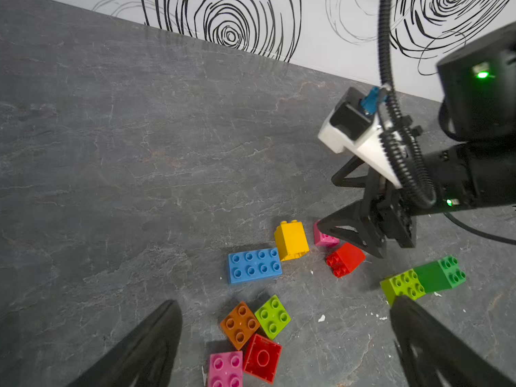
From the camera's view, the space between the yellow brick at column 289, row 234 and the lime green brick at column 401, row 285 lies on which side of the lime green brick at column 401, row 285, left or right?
left
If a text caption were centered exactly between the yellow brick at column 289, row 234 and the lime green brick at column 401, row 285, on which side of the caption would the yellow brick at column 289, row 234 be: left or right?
left
